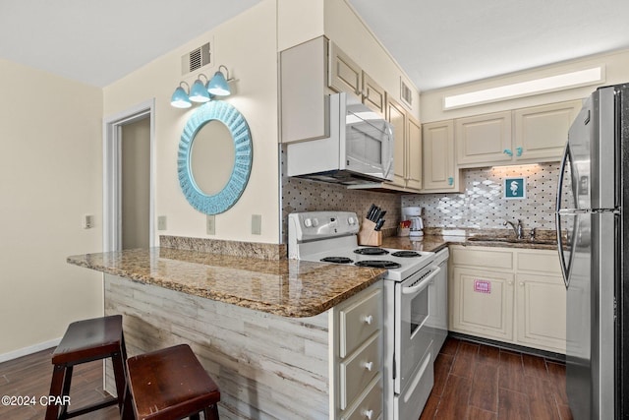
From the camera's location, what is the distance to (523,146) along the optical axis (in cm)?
274

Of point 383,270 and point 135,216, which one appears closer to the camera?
point 383,270

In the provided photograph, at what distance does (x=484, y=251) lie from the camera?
2.59 m

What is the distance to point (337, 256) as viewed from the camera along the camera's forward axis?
185 cm

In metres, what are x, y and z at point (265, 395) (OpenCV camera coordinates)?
(-0.19, 0.74, 1.21)

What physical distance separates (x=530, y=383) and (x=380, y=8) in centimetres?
264

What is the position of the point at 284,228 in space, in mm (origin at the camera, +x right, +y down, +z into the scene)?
(-172, 107, 1748)

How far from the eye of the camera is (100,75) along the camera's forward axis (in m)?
2.71

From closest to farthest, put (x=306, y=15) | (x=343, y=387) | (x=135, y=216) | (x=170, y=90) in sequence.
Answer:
(x=343, y=387) → (x=306, y=15) → (x=170, y=90) → (x=135, y=216)

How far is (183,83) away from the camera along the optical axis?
224 cm

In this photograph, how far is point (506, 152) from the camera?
2789 mm

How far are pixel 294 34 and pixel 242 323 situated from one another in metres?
1.53

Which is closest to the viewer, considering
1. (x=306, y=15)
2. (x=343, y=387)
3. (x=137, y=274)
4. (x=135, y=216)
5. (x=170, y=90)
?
(x=343, y=387)

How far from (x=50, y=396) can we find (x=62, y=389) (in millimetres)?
43

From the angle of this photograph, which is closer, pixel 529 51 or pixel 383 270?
pixel 383 270

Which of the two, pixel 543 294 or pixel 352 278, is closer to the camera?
pixel 352 278

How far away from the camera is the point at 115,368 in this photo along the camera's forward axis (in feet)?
4.91

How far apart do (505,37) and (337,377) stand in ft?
8.44

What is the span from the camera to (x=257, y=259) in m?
1.79

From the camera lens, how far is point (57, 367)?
132cm

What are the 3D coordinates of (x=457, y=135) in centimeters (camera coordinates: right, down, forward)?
(144, -75, 305)

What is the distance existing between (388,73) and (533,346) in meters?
2.47

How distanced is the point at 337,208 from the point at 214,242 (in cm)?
90
